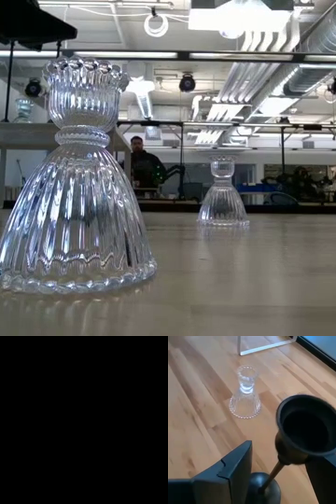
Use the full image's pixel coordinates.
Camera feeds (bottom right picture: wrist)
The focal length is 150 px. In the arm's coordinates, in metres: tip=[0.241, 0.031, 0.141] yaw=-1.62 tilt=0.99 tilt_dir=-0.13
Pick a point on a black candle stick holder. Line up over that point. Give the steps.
Black candle stick holder: pixel (310, 430)
Where the gripper would land: (281, 445)
Offset right in the image ≈ 0.012 m
Offset up in the image ≈ -0.002 m
Image right, in the arm's axes = (cos(yaw), sin(yaw)) = (cos(-1.62), sin(-1.62)) = (-0.049, -0.999)
Image up, in the arm's axes = (-sin(yaw), cos(yaw)) = (0.999, -0.049)
Move = offset right × image right + offset up × image up = 0.012 × (-0.049, -0.999) + (-0.002) × (0.999, -0.049) = (-0.003, -0.012) m
Goal = tip + move = (0.241, 0.031) + (-0.003, -0.012) = (0.238, 0.019) m
Distance to move = √((-0.003)² + (-0.012)²) = 0.012 m
Lined up to begin with (within 0.02 m)? 0.012 < 0.02, so yes
